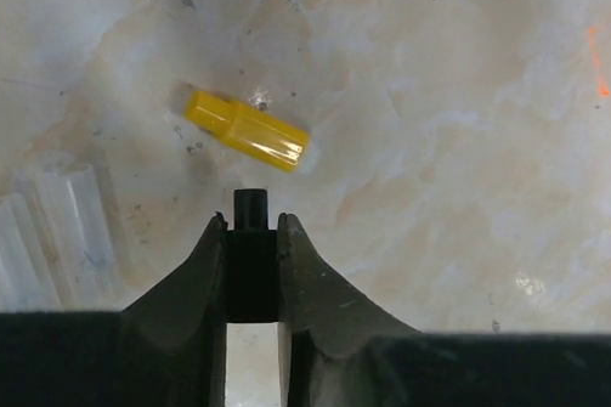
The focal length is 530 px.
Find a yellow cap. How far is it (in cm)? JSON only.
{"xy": [247, 129], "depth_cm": 14.5}
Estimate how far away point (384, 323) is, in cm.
7.7
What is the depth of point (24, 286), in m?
0.147
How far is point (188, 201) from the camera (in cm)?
15.7
